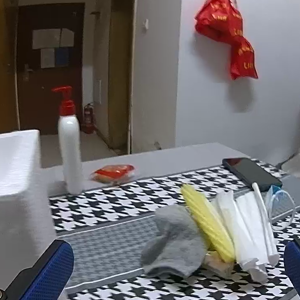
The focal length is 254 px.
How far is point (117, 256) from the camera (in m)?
0.31
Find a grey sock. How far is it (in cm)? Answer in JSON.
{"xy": [174, 243], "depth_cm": 28.7}
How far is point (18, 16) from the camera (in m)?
2.68
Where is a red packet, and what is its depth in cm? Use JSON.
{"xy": [112, 172], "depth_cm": 50.6}
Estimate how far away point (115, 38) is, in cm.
255.8
